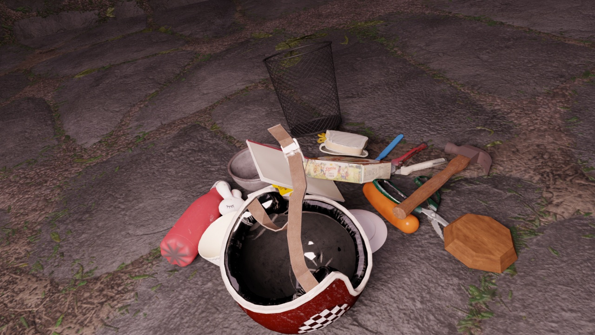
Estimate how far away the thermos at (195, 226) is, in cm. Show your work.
Edge pixels: (229, 183), (169, 262)
Real size across the line of sight: about 21.5 cm
Apparent size = sqrt((229 - 169)^2 + (262 - 183)^2) = 99 px
Focal length: about 430 px
Distance = focal length * real size / apparent size = 430 * 21.5 / 99 = 93.4 cm
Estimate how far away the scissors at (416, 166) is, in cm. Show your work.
Edge pixels: (391, 174), (444, 157)
Real size across the line of sight: about 13.0 cm
Apparent size = sqrt((444 - 391)^2 + (174 - 157)^2) = 56 px
Distance = focal length * real size / apparent size = 430 * 13.0 / 56 = 99.8 cm
